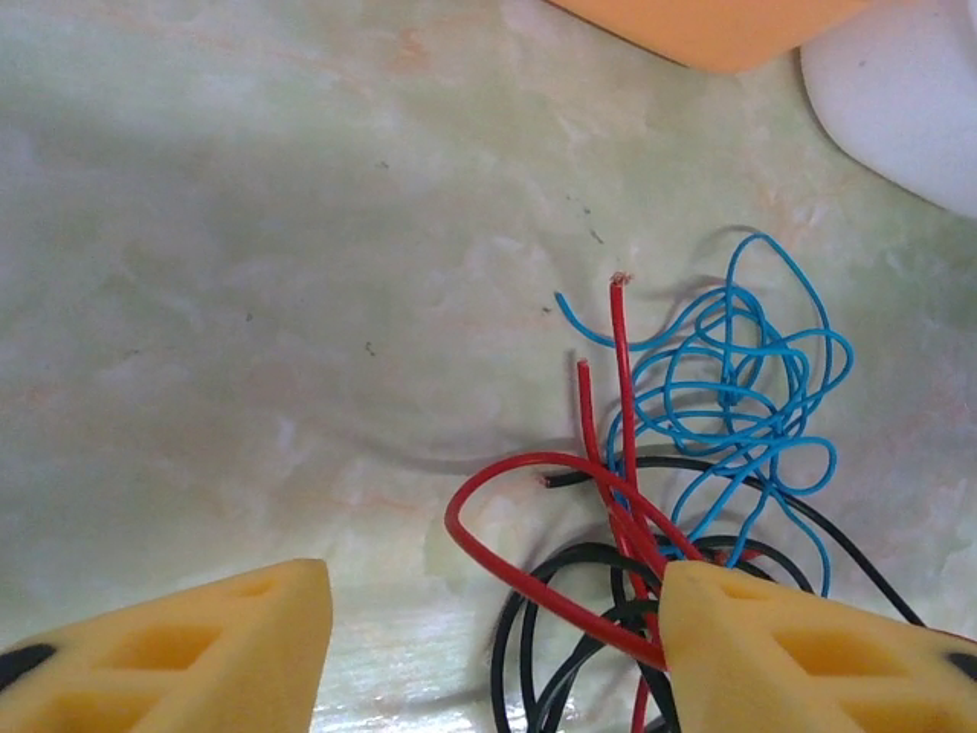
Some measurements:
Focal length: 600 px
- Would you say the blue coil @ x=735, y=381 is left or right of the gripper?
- The answer is right.
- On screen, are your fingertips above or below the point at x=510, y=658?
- In the photo, the fingertips are above the point at x=510, y=658.
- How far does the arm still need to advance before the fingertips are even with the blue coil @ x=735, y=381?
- 10.6 centimetres or so.
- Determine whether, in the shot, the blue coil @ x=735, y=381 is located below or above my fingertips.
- In the shot, the blue coil @ x=735, y=381 is above the fingertips.
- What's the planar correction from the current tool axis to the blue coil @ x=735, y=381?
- Shift 8.0 centimetres to the right and 3.0 centimetres down.
